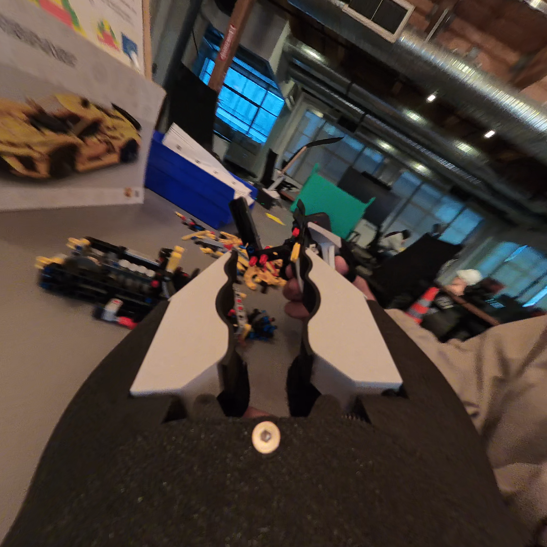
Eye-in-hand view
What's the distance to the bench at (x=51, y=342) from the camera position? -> ~17.4 centimetres
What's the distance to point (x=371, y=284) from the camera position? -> ~111.2 centimetres
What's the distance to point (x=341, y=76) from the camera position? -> ~437.7 centimetres
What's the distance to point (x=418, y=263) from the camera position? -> ~123.0 centimetres
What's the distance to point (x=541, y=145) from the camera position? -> ~278.8 centimetres
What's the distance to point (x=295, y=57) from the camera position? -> ~455.6 centimetres
